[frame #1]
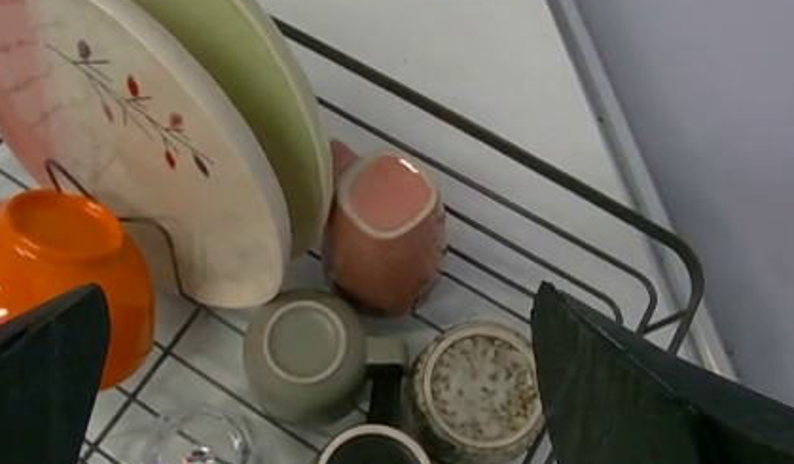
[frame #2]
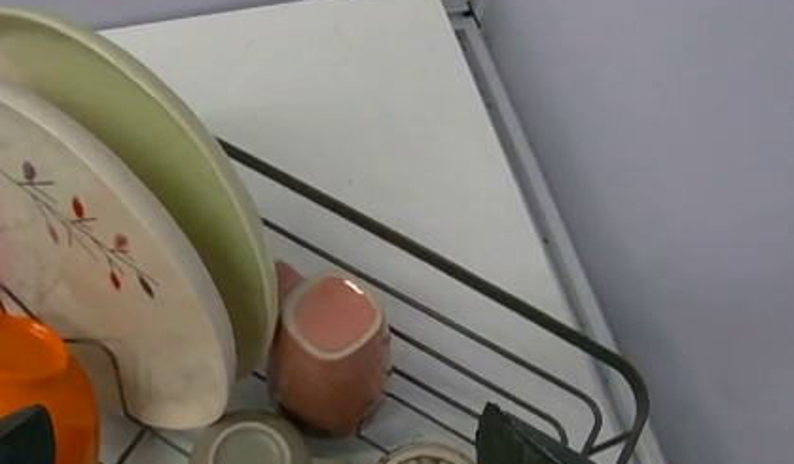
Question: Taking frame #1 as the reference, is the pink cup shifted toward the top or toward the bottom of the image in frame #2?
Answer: toward the bottom

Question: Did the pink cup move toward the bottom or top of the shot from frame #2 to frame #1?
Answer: top

